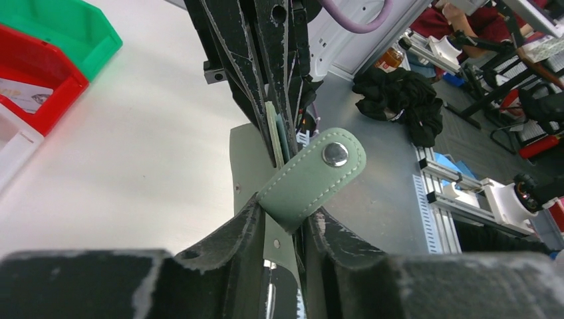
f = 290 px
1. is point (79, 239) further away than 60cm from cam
no
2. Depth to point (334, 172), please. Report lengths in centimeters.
Looks like 11.6cm.
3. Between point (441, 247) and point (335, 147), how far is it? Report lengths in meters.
It comes to 0.734m.
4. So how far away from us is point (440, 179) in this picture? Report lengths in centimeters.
Estimated at 86.1cm.
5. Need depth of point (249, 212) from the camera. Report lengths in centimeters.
I'd estimate 11.2cm.
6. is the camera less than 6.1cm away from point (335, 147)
no
